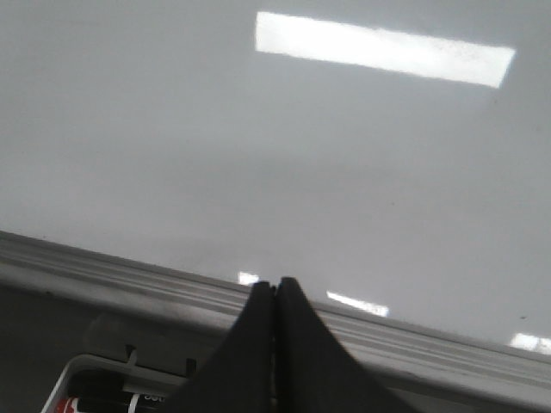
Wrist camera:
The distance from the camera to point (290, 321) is 89 millimeters.
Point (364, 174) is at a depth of 222 millimeters.
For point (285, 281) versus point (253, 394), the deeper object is point (285, 281).
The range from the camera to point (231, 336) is 84 millimeters.
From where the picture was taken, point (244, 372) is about 70 millimeters away.
